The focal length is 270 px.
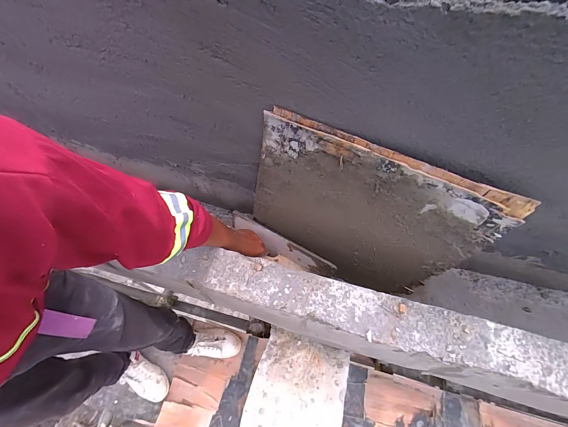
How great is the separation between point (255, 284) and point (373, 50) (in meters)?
0.46

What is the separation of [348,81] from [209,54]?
225mm

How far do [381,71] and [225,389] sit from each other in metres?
1.18

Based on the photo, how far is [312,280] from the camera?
569 mm

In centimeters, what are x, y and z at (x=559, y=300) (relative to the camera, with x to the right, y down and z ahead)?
(81.2, 25.7, 79.7)

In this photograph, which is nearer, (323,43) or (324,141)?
(323,43)

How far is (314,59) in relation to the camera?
1.272 feet

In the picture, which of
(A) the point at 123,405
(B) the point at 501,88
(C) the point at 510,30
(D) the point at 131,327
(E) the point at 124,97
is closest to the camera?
(C) the point at 510,30

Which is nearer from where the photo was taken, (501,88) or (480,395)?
(501,88)

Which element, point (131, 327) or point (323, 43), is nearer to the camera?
point (323, 43)

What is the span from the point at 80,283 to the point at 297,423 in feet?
2.07

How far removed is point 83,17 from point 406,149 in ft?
1.91

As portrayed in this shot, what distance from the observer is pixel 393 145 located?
487 mm

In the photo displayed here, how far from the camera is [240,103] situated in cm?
50.6

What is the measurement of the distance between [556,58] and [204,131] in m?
0.58

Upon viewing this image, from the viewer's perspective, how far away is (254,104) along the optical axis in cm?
49.7

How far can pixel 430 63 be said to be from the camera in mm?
347

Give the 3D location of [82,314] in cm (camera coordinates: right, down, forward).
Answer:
(-41.1, 20.5, 55.1)

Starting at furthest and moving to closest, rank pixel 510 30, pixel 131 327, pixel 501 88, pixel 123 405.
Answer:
pixel 123 405 → pixel 131 327 → pixel 501 88 → pixel 510 30

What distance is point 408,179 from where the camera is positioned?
1.611 feet

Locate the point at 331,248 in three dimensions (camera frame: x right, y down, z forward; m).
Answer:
(0.130, 0.097, 0.741)

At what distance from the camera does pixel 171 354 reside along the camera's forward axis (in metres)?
1.12

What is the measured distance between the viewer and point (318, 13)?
0.34 metres
